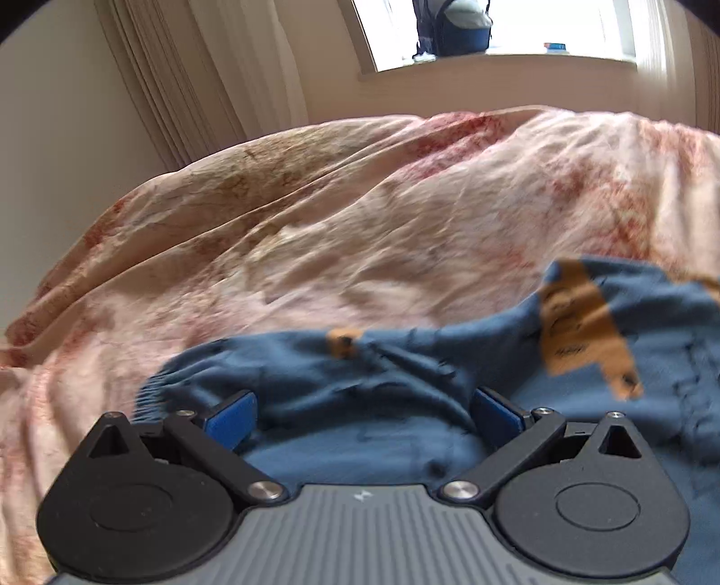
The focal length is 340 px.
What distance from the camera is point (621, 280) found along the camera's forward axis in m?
0.146

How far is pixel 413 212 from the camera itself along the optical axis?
0.779 feet

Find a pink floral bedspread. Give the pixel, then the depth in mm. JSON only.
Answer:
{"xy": [314, 234], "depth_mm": 259}

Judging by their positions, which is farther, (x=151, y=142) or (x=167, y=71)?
(x=151, y=142)

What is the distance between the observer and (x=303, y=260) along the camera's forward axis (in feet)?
0.810

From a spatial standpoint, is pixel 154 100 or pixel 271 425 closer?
pixel 271 425

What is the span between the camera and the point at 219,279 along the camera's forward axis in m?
0.276

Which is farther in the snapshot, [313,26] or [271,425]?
[313,26]

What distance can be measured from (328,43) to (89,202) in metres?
1.454

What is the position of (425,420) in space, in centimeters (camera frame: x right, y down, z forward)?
(2.7, 4.8, 14.1)

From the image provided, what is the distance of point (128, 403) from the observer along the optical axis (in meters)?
0.194

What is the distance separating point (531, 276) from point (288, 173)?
27.0cm

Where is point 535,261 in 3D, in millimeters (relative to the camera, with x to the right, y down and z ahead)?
(108, -32, 190)

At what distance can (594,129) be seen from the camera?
0.835 ft

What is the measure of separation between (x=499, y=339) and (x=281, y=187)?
278 mm

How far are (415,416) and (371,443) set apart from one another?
0.89 inches

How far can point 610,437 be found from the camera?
0.074m

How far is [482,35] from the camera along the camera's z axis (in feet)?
3.583

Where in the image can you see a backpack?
(454, 22)
